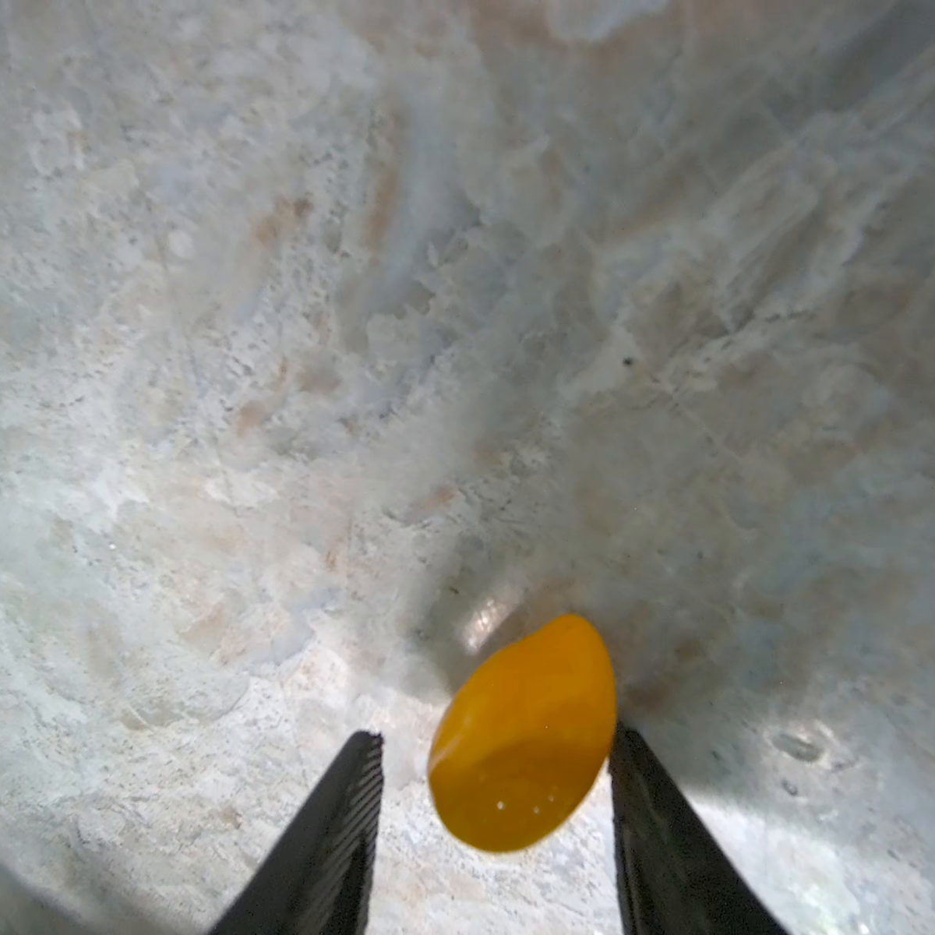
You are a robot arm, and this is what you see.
depth from camera for the small oval yellow-orange toy kumquat
Answer in inches. Digits only.
3.2
Measure the small oval yellow-orange toy kumquat for me, longest side. Answer in inches. Digits only.
1.5
